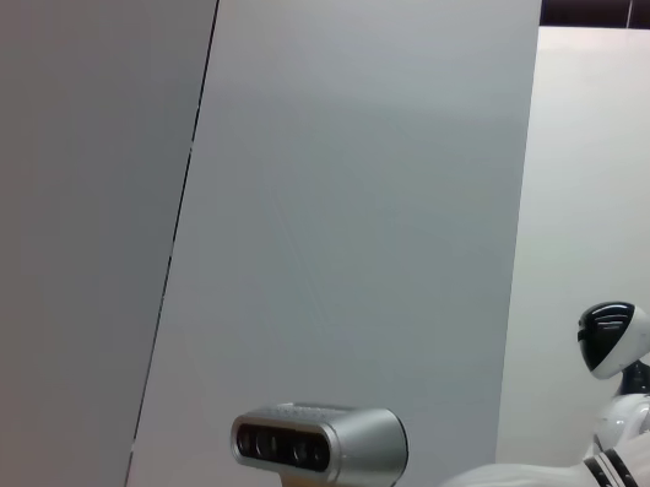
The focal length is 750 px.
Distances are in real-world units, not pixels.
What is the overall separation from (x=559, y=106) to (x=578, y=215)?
45.7 centimetres

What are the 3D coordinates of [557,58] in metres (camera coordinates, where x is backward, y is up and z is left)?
(-3.046, 0.746, -0.935)

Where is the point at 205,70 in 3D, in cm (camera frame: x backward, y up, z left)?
(-94.4, 21.7, 15.0)

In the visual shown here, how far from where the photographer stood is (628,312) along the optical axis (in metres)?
1.974

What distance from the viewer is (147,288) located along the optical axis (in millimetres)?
853

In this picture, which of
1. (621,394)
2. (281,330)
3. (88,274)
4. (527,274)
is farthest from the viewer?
(527,274)

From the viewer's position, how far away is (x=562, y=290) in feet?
9.194

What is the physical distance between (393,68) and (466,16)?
106 millimetres

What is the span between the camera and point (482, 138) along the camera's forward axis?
2.849 feet

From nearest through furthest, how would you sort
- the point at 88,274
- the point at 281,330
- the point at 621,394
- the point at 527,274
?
1. the point at 88,274
2. the point at 281,330
3. the point at 621,394
4. the point at 527,274

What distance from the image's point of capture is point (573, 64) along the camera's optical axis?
3028 mm

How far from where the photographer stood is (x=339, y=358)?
2.746ft

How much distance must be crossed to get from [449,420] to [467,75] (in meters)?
0.399

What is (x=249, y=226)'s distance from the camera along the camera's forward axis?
0.892 metres

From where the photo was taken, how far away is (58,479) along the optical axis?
0.711 metres

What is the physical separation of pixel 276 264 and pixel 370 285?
4.51 inches

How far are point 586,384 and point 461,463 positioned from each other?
2087 millimetres

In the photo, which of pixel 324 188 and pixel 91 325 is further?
pixel 324 188

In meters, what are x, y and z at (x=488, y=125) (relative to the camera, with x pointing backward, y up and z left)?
(-0.870, 0.136, -0.189)

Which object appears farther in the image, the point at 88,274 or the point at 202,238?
the point at 202,238

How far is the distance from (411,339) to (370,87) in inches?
12.08

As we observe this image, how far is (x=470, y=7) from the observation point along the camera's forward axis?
2.970 feet
